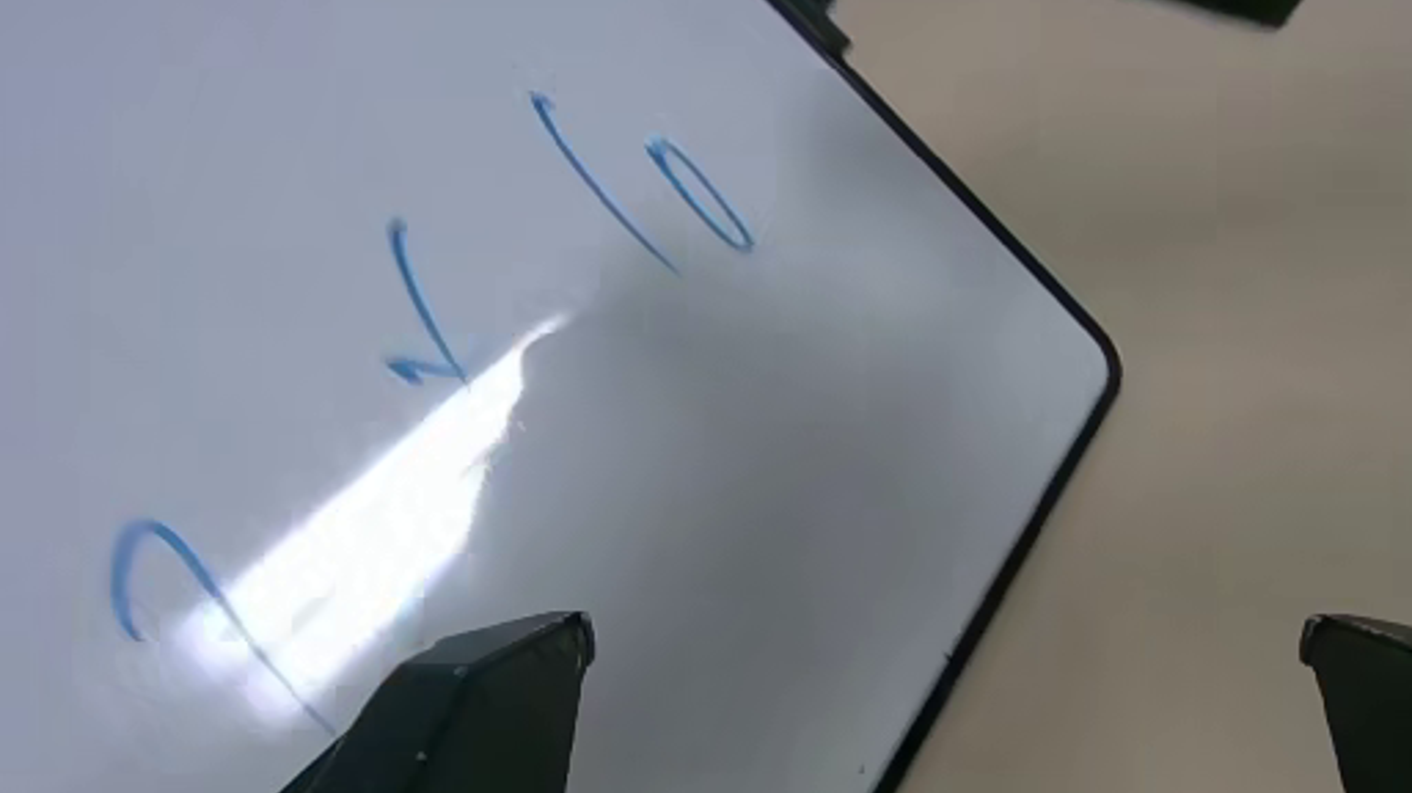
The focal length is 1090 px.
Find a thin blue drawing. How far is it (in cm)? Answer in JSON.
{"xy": [659, 147], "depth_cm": 23.4}
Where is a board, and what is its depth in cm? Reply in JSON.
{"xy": [458, 271], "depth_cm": 20.3}
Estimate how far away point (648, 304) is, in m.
0.221
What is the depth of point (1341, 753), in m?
0.098
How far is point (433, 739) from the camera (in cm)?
7.0
